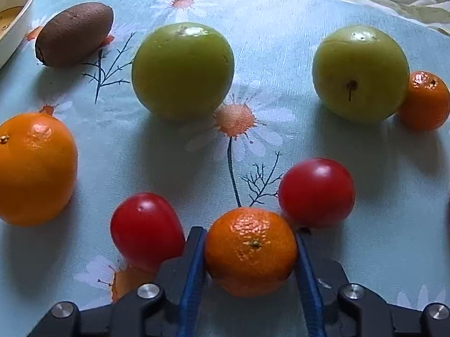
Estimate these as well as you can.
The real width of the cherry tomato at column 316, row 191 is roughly 3 centimeters.
